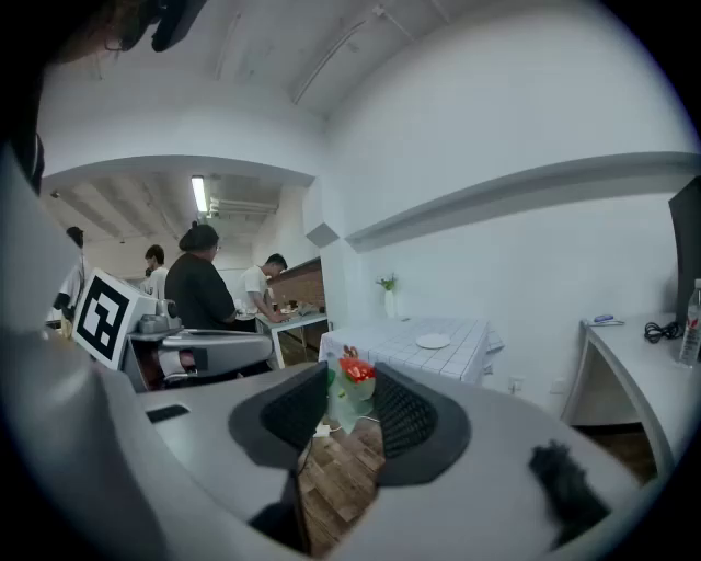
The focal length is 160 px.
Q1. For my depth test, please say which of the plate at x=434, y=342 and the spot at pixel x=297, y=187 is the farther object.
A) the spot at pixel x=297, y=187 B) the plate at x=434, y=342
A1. A) the spot at pixel x=297, y=187

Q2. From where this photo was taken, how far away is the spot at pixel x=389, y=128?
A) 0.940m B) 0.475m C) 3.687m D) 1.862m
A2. A) 0.940m

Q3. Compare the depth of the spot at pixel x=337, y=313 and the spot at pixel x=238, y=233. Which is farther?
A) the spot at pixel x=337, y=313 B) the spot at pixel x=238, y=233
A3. B) the spot at pixel x=238, y=233

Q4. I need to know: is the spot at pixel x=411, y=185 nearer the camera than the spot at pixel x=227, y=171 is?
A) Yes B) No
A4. A) Yes

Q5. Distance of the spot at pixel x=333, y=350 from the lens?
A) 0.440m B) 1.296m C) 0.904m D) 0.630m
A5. C) 0.904m

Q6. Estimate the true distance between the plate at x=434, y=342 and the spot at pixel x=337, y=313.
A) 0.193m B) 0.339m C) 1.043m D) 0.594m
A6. C) 1.043m

